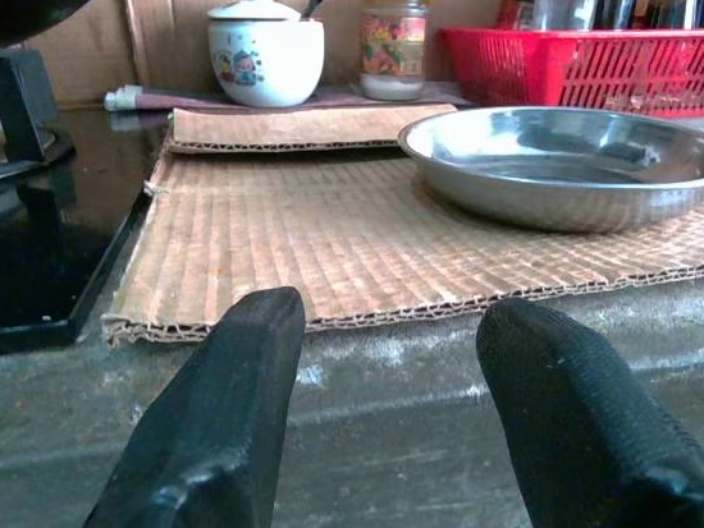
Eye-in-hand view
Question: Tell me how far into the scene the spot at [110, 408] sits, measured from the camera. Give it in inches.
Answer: 5.2 inches

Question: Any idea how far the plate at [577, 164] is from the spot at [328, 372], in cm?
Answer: 22.9 centimeters

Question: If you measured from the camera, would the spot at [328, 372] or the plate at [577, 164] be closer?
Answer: the spot at [328, 372]

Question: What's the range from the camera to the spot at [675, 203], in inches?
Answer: 7.9 inches

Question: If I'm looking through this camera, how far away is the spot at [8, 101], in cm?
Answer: 29.1 centimeters

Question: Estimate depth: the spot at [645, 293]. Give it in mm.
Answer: 181 millimeters

